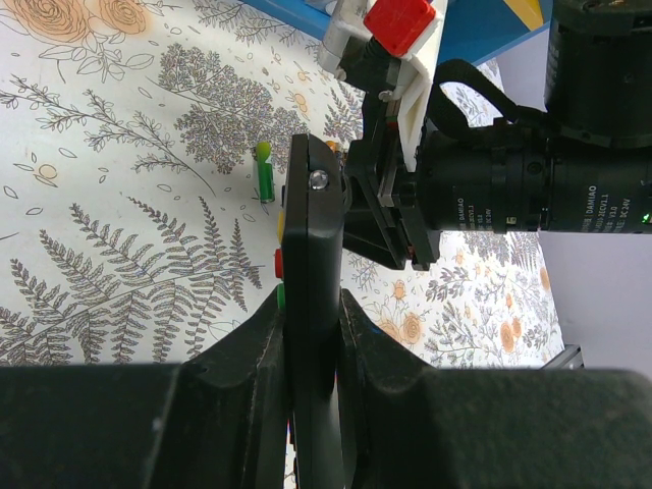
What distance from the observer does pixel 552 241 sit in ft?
2.388

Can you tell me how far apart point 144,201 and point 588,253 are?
740 millimetres

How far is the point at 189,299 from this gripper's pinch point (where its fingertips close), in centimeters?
11.0

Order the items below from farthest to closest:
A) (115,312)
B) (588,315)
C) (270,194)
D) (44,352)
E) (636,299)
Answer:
(588,315)
(636,299)
(270,194)
(115,312)
(44,352)

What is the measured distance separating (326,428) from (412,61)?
12.8 centimetres

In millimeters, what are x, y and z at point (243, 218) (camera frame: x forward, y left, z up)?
(270, 50, 20)

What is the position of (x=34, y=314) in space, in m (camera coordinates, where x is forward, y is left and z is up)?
(0.178, 0.128, -0.030)

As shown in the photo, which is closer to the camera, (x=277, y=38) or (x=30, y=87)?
(x=30, y=87)

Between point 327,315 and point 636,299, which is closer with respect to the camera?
point 327,315

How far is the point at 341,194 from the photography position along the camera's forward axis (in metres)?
0.092

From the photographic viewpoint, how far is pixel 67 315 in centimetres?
18.7

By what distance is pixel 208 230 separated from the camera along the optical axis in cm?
24.9

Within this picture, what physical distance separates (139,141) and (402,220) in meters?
0.156

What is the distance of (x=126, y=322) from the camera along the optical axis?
0.205 meters

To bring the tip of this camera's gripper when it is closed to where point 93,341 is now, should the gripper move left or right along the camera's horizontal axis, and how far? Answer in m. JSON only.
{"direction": "left", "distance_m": 0.108}

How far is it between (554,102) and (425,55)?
70 millimetres

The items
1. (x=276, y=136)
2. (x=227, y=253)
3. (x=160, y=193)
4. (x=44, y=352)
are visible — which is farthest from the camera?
(x=276, y=136)

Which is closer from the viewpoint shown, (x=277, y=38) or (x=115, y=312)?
(x=115, y=312)

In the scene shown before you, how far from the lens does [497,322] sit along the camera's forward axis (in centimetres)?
51.4

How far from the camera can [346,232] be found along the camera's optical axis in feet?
0.879

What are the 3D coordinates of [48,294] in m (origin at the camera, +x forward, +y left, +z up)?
(0.184, 0.125, -0.022)

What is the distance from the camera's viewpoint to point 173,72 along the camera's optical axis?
0.835 ft

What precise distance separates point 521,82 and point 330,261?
84.1 centimetres

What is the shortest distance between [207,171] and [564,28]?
7.87 inches

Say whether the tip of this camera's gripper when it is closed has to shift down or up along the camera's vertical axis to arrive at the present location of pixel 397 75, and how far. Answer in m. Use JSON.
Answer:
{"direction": "up", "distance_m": 0.084}

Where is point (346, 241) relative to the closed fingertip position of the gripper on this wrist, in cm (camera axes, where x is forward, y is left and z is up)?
(13.6, -2.2, 2.2)

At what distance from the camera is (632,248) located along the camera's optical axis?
25.63 inches
